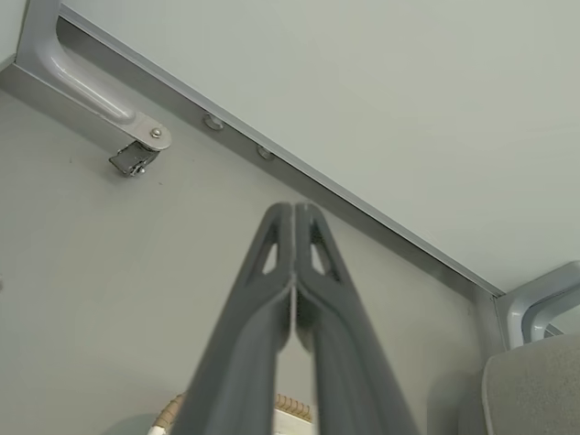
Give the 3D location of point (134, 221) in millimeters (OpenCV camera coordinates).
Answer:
(-206, 4, 594)

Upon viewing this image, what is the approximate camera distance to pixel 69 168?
1.894 ft

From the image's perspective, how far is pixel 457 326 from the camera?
893mm

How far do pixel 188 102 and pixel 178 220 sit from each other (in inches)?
9.84

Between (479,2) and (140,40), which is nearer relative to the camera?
(479,2)

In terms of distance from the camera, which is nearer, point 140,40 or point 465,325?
point 140,40

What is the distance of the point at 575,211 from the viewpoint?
0.730 m

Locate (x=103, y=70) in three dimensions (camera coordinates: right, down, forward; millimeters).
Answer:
(-298, -237, 697)

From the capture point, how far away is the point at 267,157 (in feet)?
2.683

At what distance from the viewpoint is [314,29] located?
0.575 meters

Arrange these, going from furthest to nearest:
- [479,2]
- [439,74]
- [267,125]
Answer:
[267,125]
[439,74]
[479,2]

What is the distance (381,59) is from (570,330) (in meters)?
0.758

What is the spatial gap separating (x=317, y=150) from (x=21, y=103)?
0.432 metres

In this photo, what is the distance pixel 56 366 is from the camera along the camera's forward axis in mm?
457

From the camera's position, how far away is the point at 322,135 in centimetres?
69.6

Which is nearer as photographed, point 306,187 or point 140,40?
point 140,40

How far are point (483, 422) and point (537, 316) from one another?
0.386 meters

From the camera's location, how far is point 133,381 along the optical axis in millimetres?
495

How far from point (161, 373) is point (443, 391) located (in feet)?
1.629

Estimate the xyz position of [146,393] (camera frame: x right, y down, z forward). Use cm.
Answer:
(-15.6, 19.2, 49.6)

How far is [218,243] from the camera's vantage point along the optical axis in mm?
657

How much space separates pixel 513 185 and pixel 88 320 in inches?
25.26

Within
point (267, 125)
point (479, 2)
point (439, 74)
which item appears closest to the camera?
point (479, 2)
